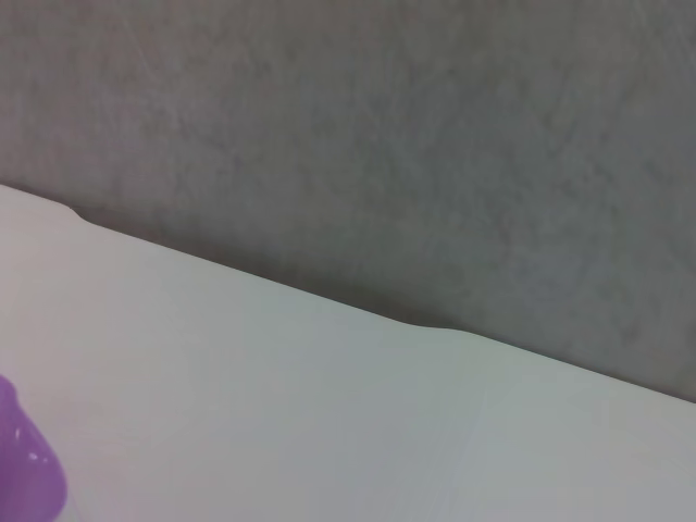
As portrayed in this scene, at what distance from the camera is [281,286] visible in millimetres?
576

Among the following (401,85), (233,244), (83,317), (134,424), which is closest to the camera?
(134,424)

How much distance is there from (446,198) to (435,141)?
0.046 meters

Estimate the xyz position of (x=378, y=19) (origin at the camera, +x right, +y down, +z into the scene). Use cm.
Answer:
(1.8, -18.9, 51.5)

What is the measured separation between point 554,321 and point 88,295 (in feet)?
1.194

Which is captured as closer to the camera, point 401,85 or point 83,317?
point 83,317

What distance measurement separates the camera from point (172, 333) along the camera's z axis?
463mm

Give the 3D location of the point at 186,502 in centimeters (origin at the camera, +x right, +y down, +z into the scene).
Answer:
(-7.9, 11.2, 30.9)

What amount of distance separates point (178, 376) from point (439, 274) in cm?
24.2

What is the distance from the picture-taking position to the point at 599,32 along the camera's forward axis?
467 mm

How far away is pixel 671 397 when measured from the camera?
0.522 m

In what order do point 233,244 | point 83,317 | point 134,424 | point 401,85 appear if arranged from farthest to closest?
point 233,244
point 401,85
point 83,317
point 134,424

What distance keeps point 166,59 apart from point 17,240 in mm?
202

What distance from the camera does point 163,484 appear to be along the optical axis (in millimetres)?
319

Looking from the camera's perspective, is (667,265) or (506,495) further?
(667,265)

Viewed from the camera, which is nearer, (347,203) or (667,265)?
(667,265)

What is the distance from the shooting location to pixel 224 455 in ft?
1.145

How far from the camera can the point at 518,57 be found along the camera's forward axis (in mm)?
489

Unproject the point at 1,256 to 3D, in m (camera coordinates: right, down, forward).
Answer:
(-0.281, -0.005, 0.528)

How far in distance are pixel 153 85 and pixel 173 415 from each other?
0.345 m

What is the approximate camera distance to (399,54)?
0.517 meters

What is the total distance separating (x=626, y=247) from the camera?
50.1 centimetres

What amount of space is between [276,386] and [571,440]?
0.194 m
